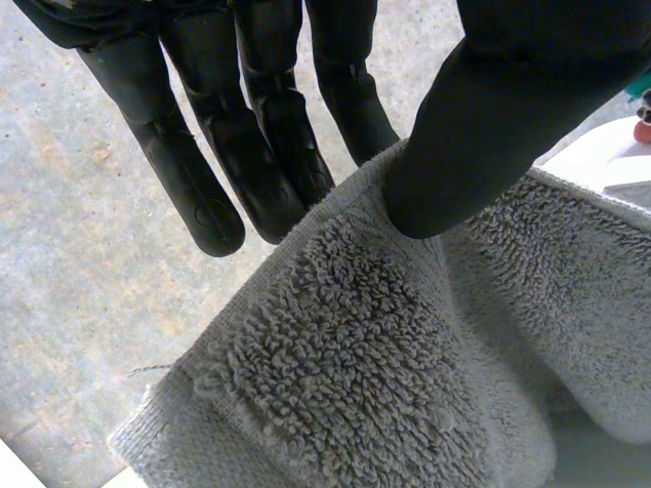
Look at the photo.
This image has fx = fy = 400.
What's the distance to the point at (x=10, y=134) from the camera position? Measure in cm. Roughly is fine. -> Estimated at 54 cm.
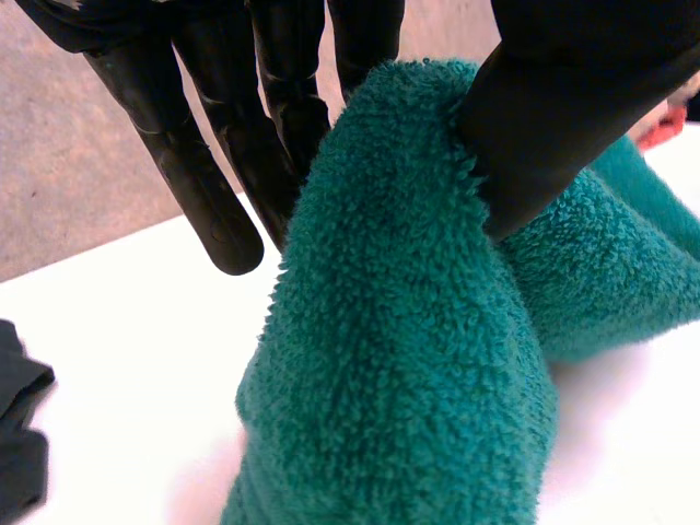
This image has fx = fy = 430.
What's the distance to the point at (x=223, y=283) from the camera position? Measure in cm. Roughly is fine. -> Estimated at 48 cm.
